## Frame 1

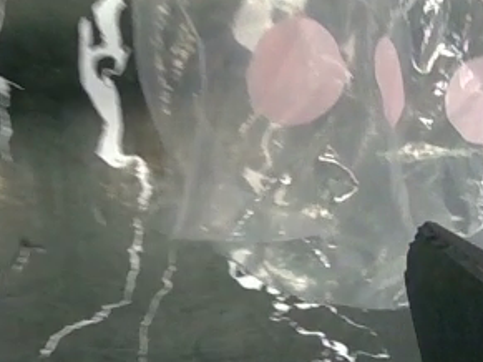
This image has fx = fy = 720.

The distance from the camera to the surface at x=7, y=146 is 0.209 meters.
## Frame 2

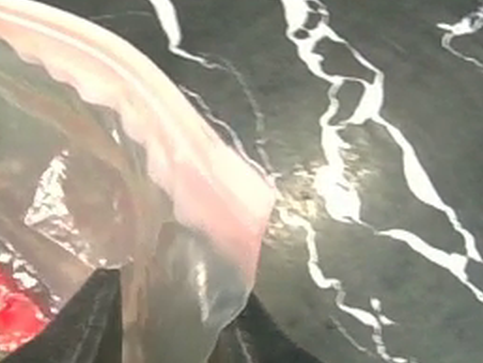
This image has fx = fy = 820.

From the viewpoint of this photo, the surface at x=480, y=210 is 0.287 meters away.
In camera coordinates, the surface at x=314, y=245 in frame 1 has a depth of 0.249 meters.
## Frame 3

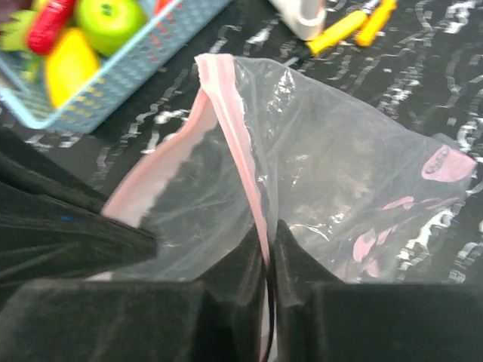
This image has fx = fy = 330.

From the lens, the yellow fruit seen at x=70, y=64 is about 0.400 meters away.
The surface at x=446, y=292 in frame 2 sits 0.283 meters from the camera.
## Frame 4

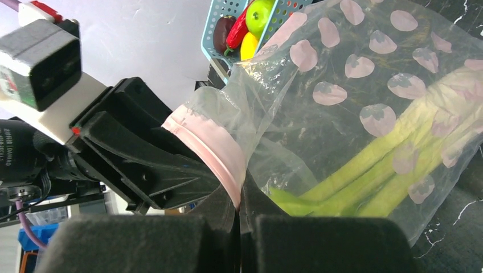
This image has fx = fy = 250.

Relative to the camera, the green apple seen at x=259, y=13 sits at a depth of 0.437 meters.
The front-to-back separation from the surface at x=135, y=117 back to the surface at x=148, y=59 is 0.503 meters.
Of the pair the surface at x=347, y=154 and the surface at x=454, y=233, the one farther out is the surface at x=454, y=233.
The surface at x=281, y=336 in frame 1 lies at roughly 0.259 meters from the camera.
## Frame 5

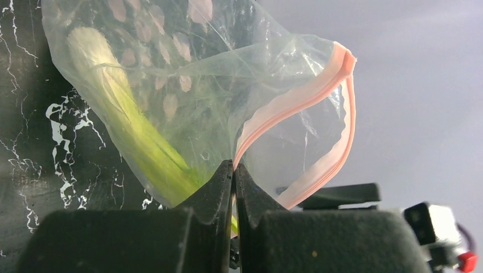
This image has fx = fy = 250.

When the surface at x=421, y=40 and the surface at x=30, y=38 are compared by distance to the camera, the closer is the surface at x=30, y=38.
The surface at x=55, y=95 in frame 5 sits 0.302 meters from the camera.
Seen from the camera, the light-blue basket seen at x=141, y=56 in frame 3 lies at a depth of 0.387 meters.
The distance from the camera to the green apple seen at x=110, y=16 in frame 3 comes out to 0.376 meters.
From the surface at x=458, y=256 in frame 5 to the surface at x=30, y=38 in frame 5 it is 0.497 meters.
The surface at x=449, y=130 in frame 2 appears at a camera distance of 0.292 meters.
